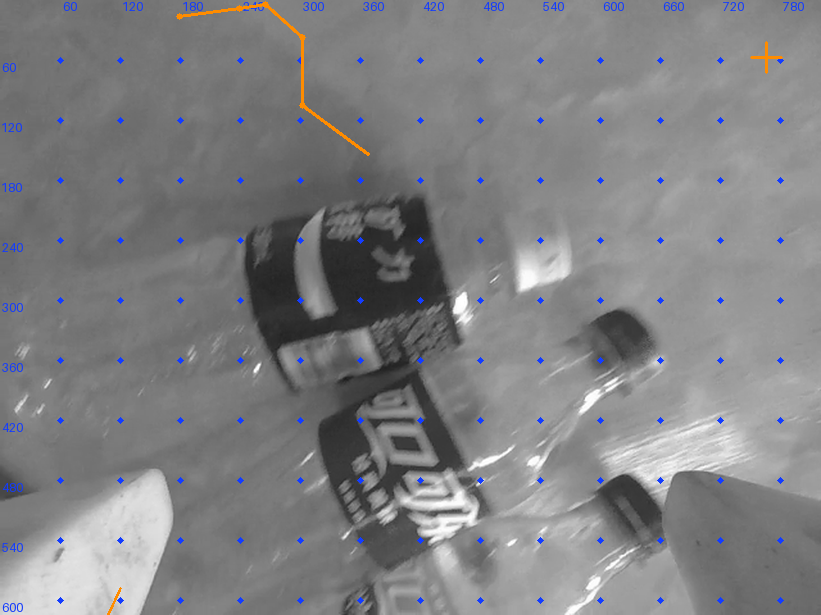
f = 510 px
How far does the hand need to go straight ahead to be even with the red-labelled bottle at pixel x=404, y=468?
approximately 5 centimetres

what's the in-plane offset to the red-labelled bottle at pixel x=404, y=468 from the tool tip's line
left 0 centimetres; down 6 centimetres

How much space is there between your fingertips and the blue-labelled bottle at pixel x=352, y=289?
approximately 8 centimetres

